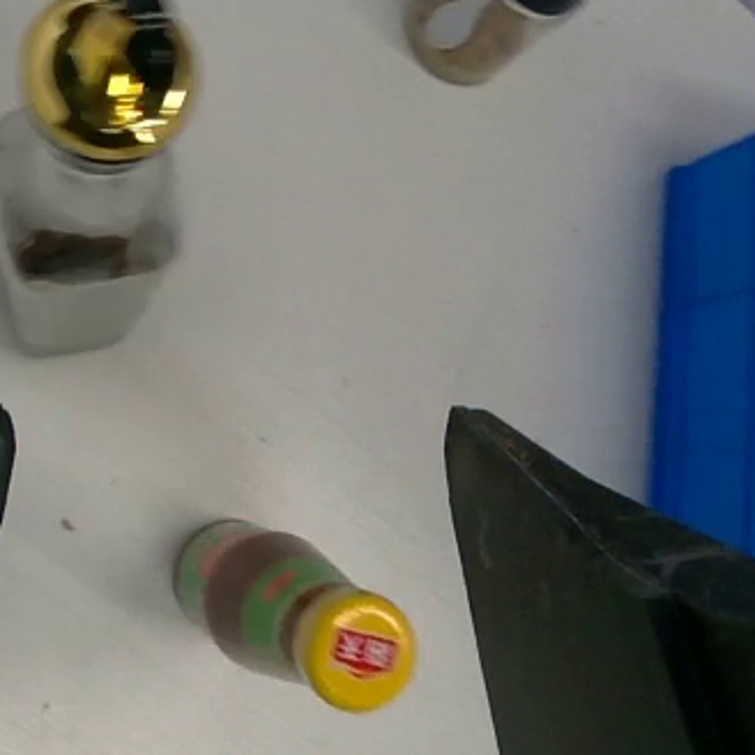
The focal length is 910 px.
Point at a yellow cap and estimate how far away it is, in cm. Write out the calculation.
Position in the image: (357, 647)
Opposite edges: (356, 590), (356, 710)
Size in the image = 710 - 590 = 120 px
Physical size ≈ 3.3 cm
Distance = focal length * physical size / size in the image = 910 * 3.3 / 120 = 25.0 cm
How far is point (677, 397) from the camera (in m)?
0.491
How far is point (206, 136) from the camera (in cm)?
45.9
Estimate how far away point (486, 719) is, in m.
0.453
